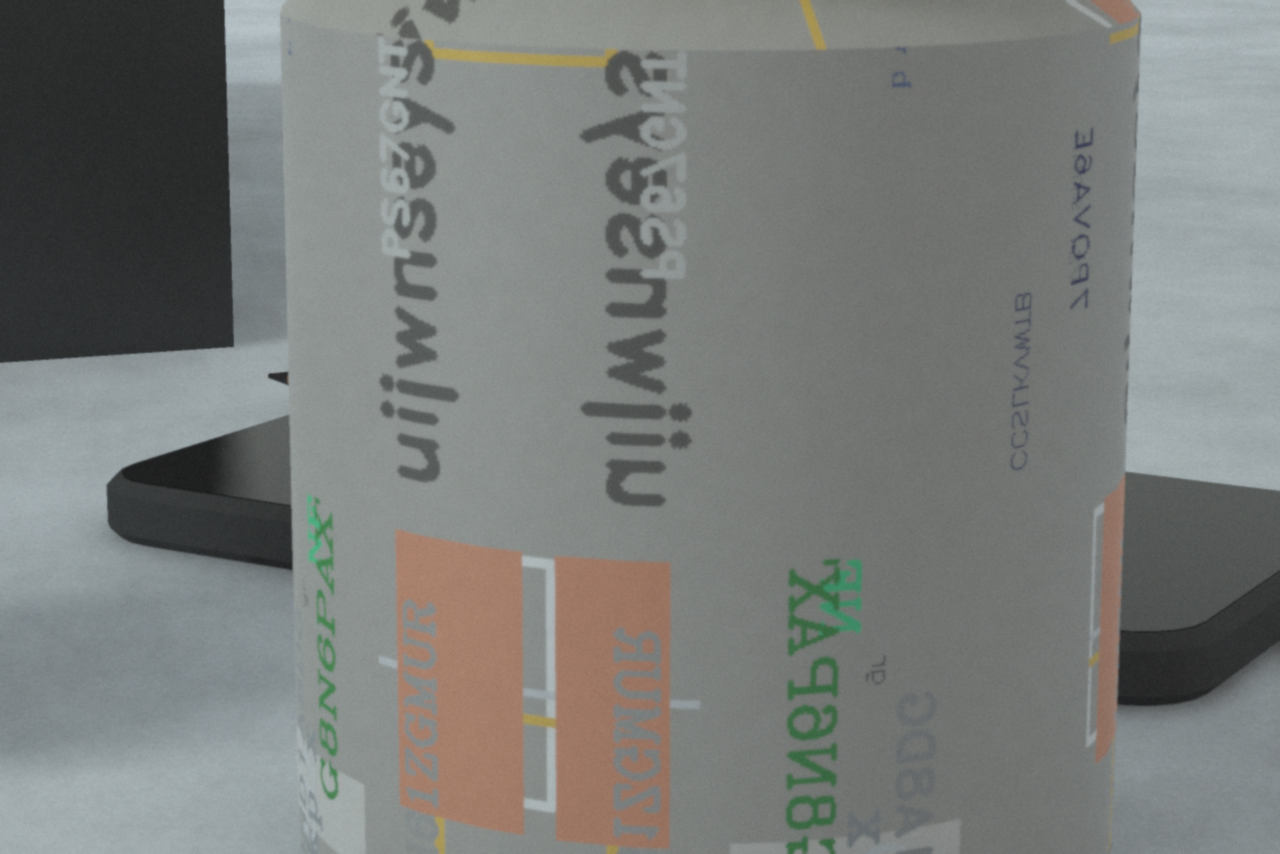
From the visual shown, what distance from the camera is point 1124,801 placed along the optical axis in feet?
1.018

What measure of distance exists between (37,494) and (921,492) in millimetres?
212

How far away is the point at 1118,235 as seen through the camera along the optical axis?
0.261 metres

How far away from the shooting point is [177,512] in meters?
0.399

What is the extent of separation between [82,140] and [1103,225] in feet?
0.955

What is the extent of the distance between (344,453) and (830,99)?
0.051 meters

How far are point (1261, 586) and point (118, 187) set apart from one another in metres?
0.232

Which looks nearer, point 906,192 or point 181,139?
point 906,192

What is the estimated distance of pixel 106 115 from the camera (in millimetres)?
516

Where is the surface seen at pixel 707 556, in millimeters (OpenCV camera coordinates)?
(5, 10, 244)

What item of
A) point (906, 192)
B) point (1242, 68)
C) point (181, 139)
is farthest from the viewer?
point (1242, 68)

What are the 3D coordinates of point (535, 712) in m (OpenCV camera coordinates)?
(-0.008, 0.022, 0.249)

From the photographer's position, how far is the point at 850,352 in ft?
0.793

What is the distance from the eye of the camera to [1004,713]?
255mm

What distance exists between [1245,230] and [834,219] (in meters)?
0.429

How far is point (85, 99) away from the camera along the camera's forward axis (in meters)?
0.515

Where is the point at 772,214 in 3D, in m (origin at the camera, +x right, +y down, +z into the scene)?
(0.010, -0.016, 0.238)

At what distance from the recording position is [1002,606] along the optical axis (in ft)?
0.830

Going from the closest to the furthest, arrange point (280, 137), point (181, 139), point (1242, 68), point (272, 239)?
1. point (181, 139)
2. point (272, 239)
3. point (280, 137)
4. point (1242, 68)

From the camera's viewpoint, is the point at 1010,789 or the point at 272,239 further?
the point at 272,239

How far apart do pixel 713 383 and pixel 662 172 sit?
0.017m

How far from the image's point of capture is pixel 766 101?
0.775ft

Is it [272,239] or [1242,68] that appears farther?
[1242,68]
